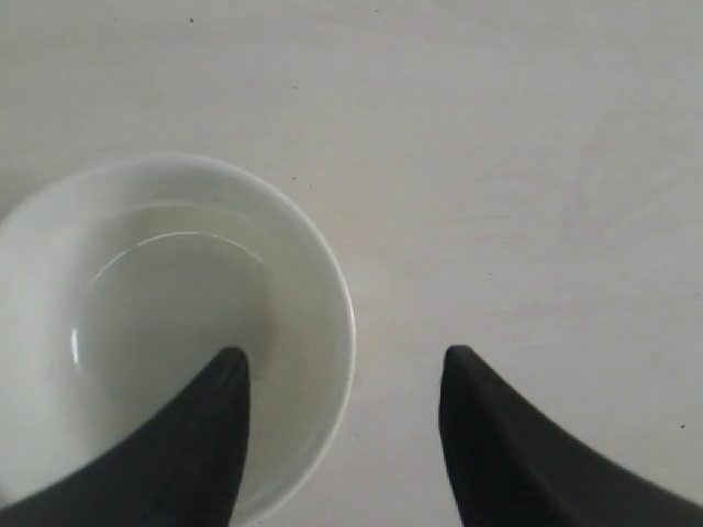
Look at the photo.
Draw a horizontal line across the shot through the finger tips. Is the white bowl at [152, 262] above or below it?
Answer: above
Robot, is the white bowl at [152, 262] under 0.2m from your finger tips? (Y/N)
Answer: Y
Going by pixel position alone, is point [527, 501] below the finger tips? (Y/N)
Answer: Y
